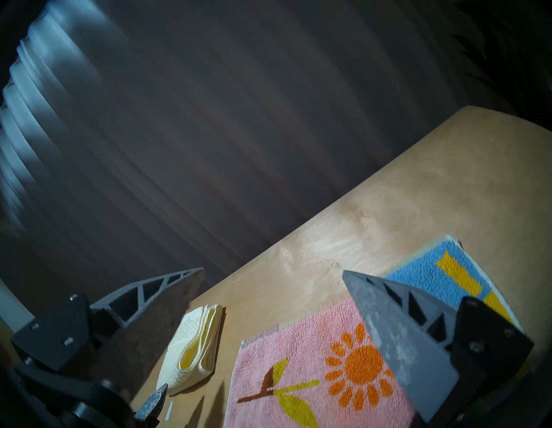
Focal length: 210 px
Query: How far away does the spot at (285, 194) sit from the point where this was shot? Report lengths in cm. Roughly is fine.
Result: 106 cm
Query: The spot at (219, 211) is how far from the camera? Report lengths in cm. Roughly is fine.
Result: 114 cm
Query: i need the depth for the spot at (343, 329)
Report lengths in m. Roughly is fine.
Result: 0.25 m
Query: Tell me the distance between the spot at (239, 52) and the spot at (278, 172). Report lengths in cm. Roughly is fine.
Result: 53 cm
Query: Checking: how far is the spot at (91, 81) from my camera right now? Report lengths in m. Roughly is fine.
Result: 0.84 m
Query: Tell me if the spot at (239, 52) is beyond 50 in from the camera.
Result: No
